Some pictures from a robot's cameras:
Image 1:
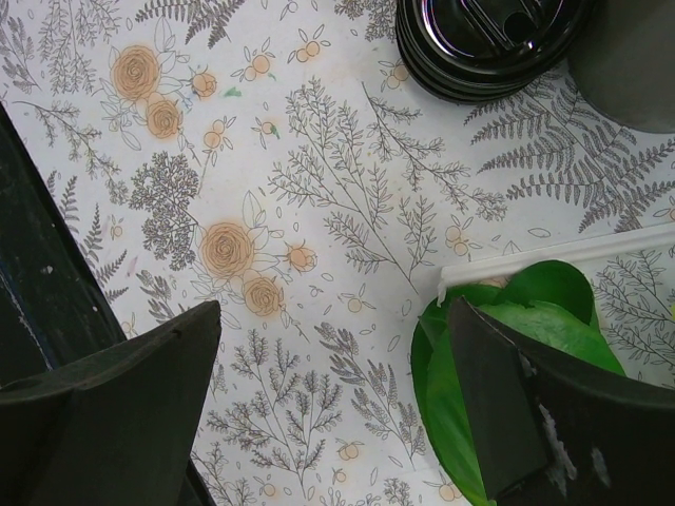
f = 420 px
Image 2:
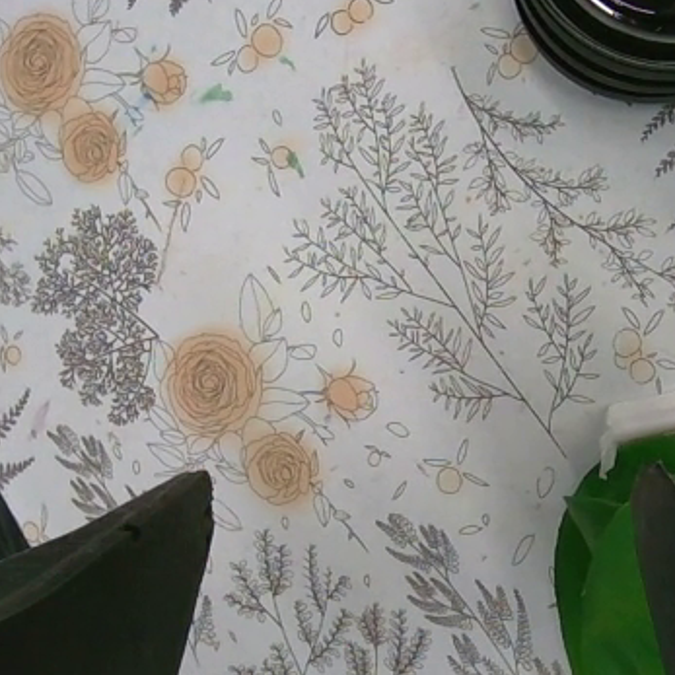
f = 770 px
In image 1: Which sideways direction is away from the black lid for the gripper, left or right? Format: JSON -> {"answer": "left"}
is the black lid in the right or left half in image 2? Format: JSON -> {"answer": "right"}
